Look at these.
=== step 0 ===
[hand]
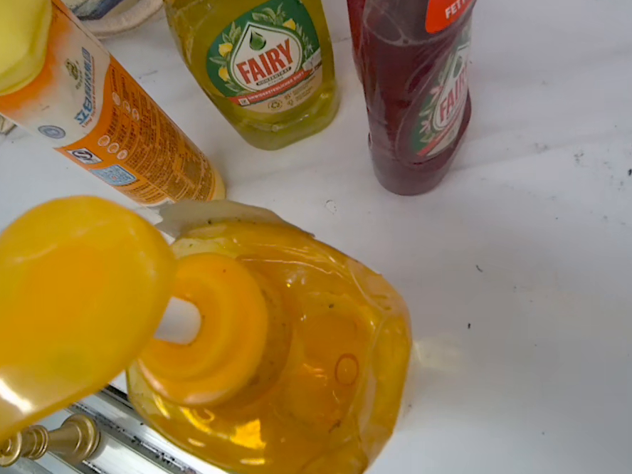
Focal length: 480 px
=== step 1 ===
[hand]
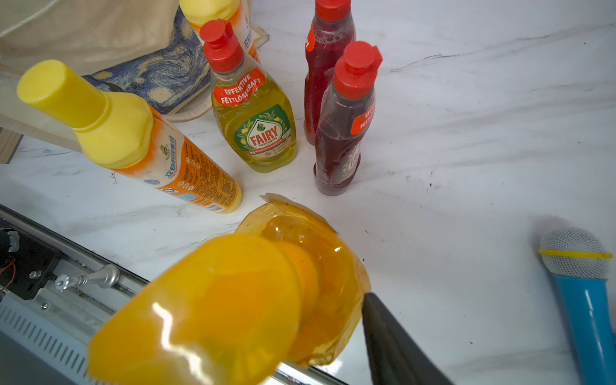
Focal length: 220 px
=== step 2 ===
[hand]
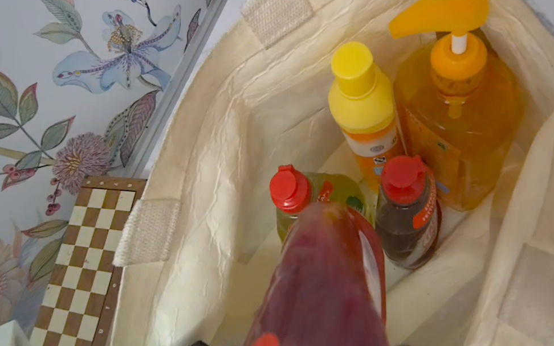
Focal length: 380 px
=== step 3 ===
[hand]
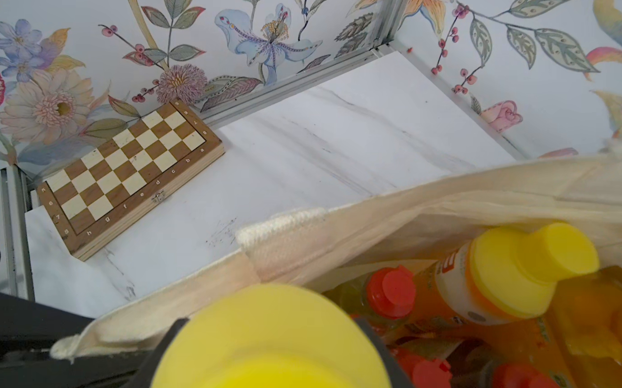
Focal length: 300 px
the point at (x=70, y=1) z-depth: 29.8 cm.
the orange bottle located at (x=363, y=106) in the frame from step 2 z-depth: 26.4 cm.
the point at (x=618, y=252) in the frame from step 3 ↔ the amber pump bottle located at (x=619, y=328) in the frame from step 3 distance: 4.2 cm.
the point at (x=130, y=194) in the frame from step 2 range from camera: 55.2 cm.
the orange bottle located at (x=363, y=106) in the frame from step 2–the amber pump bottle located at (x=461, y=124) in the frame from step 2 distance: 7.1 cm.
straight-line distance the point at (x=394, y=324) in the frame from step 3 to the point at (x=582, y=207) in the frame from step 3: 12.5 cm.
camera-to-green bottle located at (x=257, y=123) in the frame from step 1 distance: 24.2 cm.
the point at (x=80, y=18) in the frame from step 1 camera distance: 16.2 cm.
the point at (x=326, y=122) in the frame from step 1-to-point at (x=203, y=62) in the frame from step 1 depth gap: 11.9 cm.
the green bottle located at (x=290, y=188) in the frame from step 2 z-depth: 27.5 cm.
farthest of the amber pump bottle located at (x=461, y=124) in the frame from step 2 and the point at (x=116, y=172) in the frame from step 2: The point at (x=116, y=172) in the frame from step 2.
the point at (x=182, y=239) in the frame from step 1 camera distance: 33.1 cm.
